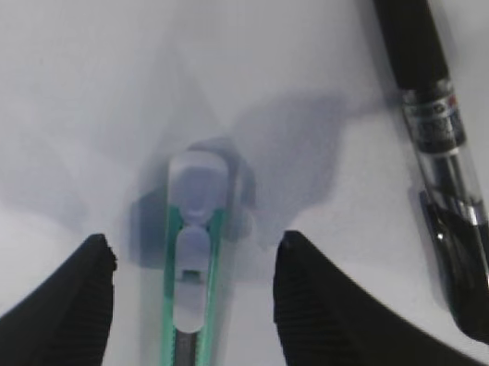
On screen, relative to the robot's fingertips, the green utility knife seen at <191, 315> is lower.
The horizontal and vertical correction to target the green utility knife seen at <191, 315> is 0.0 cm to the right and 2.0 cm down.
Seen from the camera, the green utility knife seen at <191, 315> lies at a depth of 12.6 cm.
